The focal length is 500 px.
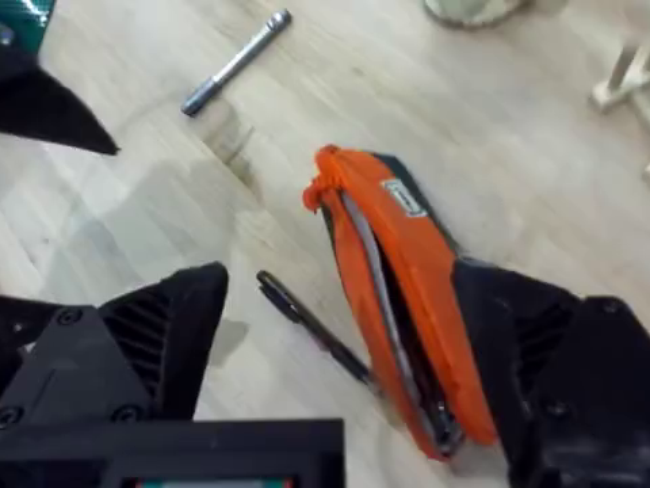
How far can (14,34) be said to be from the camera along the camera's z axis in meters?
0.60

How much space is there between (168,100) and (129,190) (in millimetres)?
102

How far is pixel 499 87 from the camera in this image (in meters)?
0.39

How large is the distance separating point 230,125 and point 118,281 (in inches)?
7.56

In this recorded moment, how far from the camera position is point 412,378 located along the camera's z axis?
0.30m

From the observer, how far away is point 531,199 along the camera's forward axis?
0.37m

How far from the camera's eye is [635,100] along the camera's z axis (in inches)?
13.63

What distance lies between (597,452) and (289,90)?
0.42m

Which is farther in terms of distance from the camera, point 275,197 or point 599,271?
point 275,197

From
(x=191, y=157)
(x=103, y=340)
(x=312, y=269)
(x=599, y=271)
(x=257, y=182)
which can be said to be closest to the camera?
(x=103, y=340)

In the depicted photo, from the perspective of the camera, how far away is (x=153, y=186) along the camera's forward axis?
0.51 m

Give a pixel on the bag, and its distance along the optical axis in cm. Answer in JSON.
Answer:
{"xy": [392, 293], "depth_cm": 30.3}

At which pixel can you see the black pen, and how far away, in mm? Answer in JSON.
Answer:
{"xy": [309, 326], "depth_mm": 413}

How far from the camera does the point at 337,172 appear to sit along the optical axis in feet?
1.08

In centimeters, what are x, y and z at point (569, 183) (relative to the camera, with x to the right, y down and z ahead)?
(18.1, -4.5, 36.3)

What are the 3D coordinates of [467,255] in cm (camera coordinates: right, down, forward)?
(11.1, 0.9, 38.1)

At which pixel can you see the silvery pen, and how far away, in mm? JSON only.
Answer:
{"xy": [236, 64], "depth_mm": 485}

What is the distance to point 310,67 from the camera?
0.46 m

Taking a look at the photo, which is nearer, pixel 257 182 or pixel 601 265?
pixel 601 265

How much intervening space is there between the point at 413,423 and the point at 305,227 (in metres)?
0.20
